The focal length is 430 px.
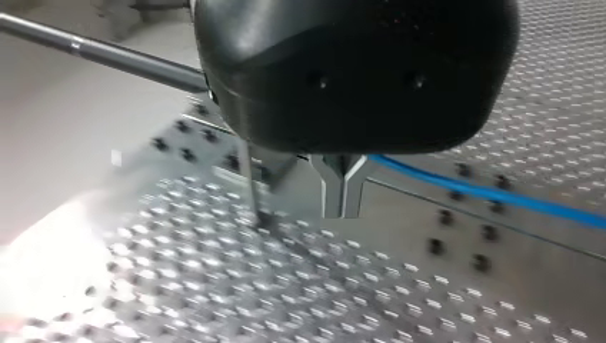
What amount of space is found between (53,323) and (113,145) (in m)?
1.393

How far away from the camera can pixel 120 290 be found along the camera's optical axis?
0.272 meters

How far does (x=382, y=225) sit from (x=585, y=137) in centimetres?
22.7

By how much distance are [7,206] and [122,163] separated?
1.199 metres

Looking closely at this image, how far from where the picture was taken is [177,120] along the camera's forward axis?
1.330 ft

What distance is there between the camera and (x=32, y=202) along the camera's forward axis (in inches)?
52.08

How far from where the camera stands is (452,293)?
0.895 ft

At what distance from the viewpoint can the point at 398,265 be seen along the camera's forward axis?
28.9cm

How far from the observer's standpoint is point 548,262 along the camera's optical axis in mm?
291

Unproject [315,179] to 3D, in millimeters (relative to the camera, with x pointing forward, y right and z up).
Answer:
(351, 7, 1)

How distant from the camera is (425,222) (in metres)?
0.317

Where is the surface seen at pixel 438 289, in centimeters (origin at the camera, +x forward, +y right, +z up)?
(27.5, 8.3, -6.8)

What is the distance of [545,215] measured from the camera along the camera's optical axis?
1.062 ft

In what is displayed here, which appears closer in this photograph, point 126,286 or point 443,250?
point 126,286

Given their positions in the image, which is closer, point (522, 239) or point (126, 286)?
point (126, 286)

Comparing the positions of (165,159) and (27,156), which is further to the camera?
(27,156)

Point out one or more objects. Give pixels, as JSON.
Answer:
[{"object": "thin blue cable", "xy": [485, 193]}]

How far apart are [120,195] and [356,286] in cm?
19.3
